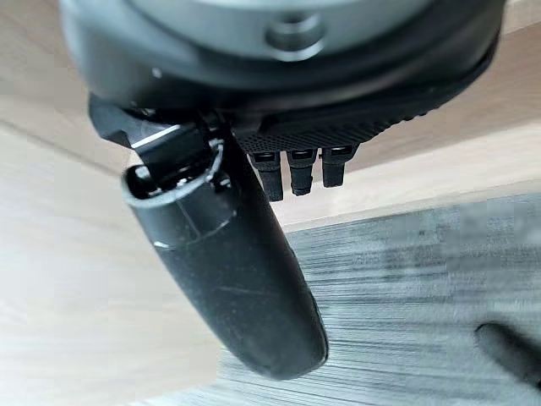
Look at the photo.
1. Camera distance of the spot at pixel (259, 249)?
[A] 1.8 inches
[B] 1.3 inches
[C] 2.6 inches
C
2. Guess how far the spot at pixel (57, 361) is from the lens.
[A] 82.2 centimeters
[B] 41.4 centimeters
B
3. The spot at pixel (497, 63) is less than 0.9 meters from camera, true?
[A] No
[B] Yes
B
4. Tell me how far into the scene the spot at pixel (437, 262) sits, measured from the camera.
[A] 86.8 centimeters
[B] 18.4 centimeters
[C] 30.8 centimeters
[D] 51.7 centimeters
D
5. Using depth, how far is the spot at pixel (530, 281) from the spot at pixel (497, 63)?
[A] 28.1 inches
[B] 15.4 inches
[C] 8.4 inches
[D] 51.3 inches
B
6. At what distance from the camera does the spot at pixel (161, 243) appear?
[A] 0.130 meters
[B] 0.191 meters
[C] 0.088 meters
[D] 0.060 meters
D
